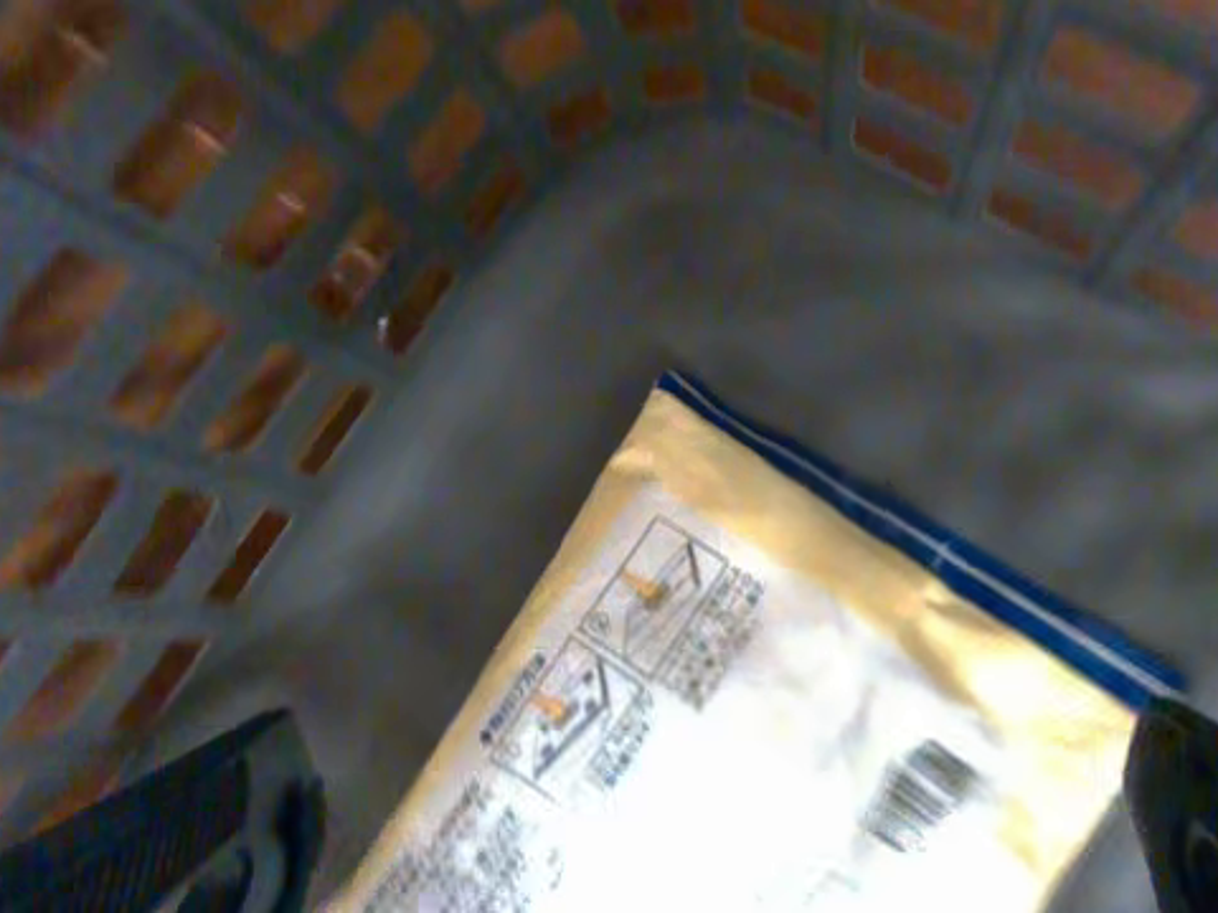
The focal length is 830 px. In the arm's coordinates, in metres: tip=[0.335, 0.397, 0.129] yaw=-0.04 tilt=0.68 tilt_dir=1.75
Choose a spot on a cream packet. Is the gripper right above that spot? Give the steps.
Cream packet: at (775, 686)
Going straight down, the gripper lands at: (791, 692)
Offset right in the image ≈ -0.004 m
Offset up in the image ≈ 0.001 m
Image right, in the arm's axes = (cos(yaw), sin(yaw)) = (cos(-0.04), sin(-0.04)) = (0.999, -0.040)
Image up, in the arm's axes = (-sin(yaw), cos(yaw)) = (0.040, 0.999)
Move = offset right × image right + offset up × image up = -0.004 × (0.999, -0.040) + 0.001 × (0.040, 0.999) = (-0.004, 0.001) m
Target = tip + move = (0.335, 0.397) + (-0.004, 0.001) = (0.331, 0.398) m
Length of the move = √((-0.004)² + 0.001²) = 0.004 m
Lined up (within 0.02 m)? 0.004 < 0.02, so yes
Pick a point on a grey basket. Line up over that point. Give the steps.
Grey basket: at (214, 254)
Going straight down, the gripper lands at: (791, 692)
Offset right in the image ≈ -0.100 m
Offset up in the image ≈ 0.080 m
Image right, in the arm's axes = (cos(yaw), sin(yaw)) = (cos(-0.04), sin(-0.04)) = (0.999, -0.040)
Image up, in the arm's axes = (-sin(yaw), cos(yaw)) = (0.040, 0.999)
Move = offset right × image right + offset up × image up = -0.100 × (0.999, -0.040) + 0.080 × (0.040, 0.999) = (-0.097, 0.084) m
Target = tip + move = (0.335, 0.397) + (-0.097, 0.084) = (0.238, 0.481) m
Length of the move = √((-0.097)² + 0.084²) = 0.128 m
Lined up before moving (within 0.02 m)? 0.128 ≥ 0.02, so no
